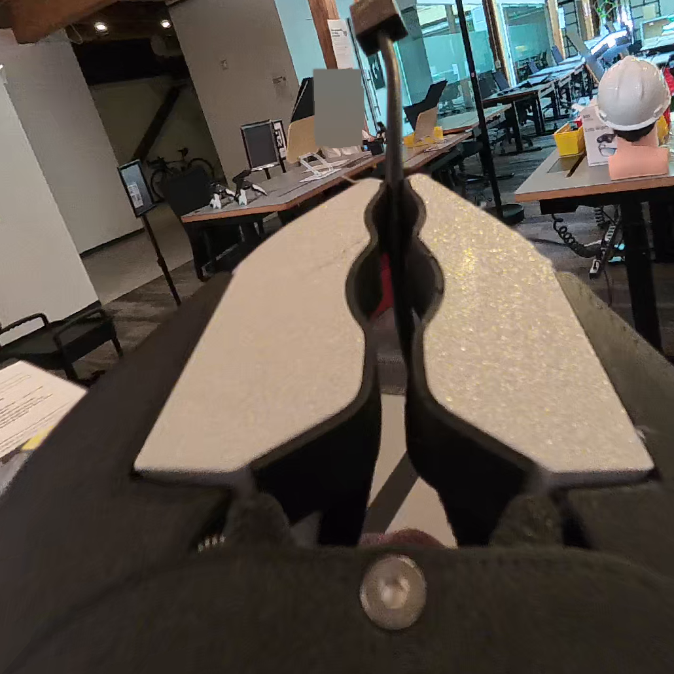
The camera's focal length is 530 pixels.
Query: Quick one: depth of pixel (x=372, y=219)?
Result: 0.106 meters
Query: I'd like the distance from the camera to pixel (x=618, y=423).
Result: 0.068 meters
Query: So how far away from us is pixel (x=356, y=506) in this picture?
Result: 0.825 meters
